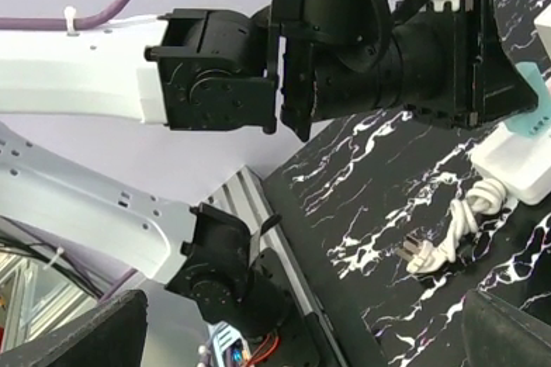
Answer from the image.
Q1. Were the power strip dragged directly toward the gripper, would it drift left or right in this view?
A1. left

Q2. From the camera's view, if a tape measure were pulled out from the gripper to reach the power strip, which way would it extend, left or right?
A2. right

